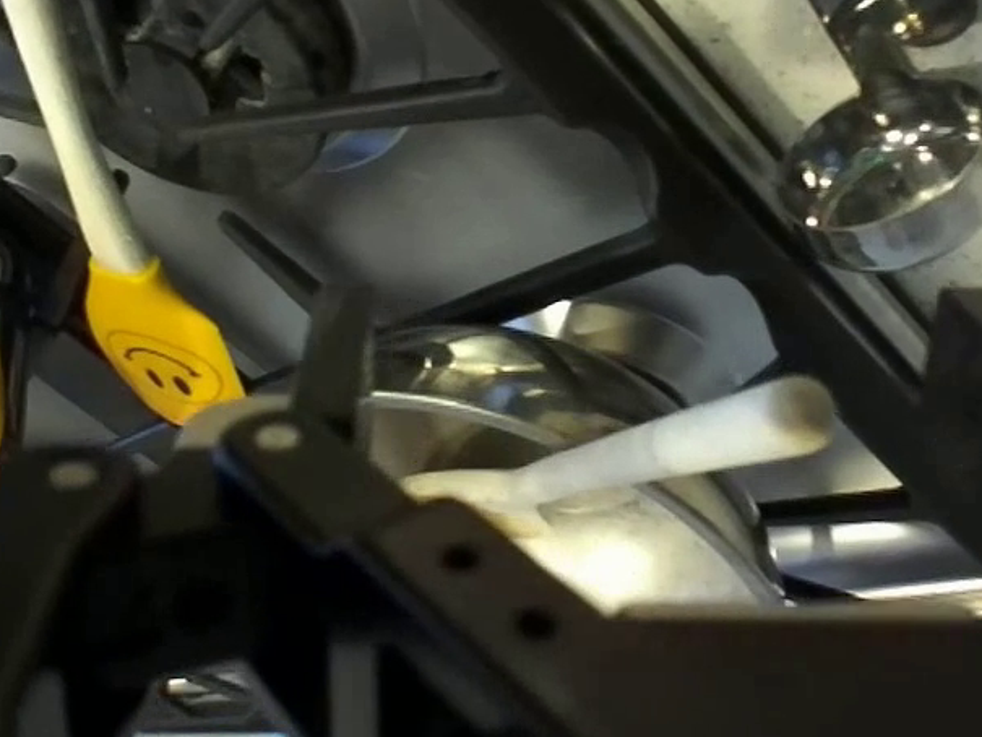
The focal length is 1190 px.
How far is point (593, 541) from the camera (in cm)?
32.5
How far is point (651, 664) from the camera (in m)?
0.083
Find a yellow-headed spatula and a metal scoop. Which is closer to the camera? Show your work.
Yellow-headed spatula: at (161, 341), depth ≈ 44.8 cm
Metal scoop: at (896, 171), depth ≈ 29.6 cm
Compare the depths: 29.6 < 44.8
Closer to the camera: metal scoop
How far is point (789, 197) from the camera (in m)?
0.319
